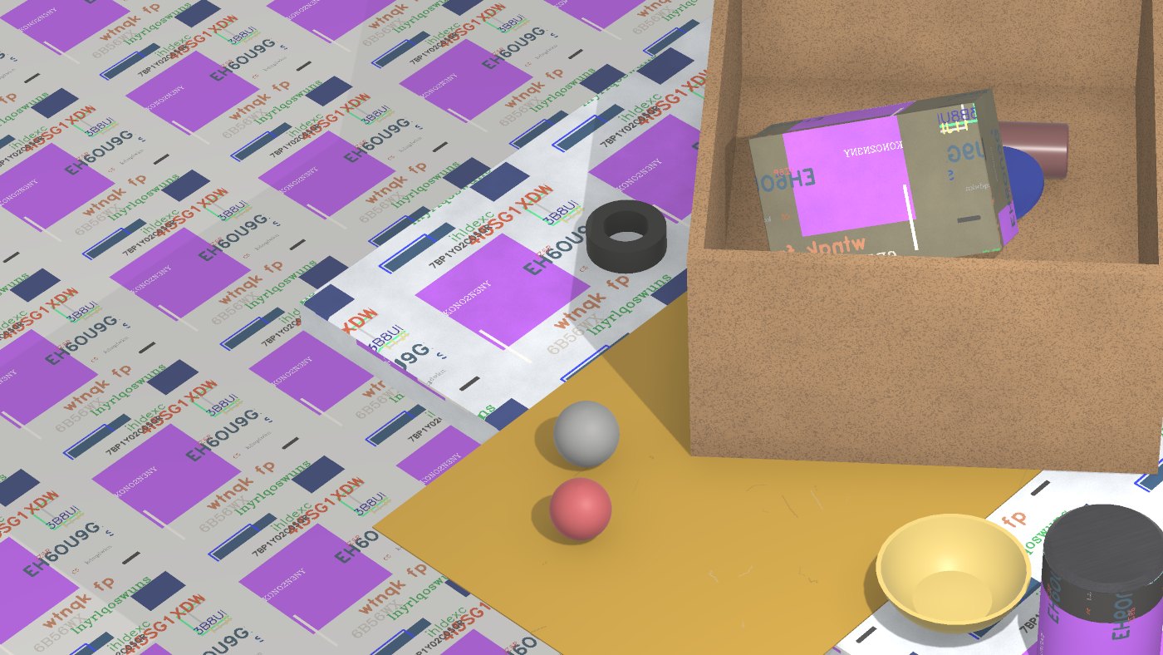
[request] Please verify whether the lens is less than 20 ft from the box located at 888,180.
[reply] yes
[request] What depth does the camera see the ball located at 586,434 at?
[reply] Close to 8 ft.
[request] What's the distance to the spot at pixel 1112,609 from the camera position?
[reply] Close to 8 ft.
[request] Can you measure the ball located at 586,434 to the spot at pixel 995,122?
[reply] My estimate is 1 ft.
[request] In terms of distance to the camera, which is greater: the spot at pixel 311,460 or the spot at pixel 1032,189?
[reply] Probably the spot at pixel 311,460.
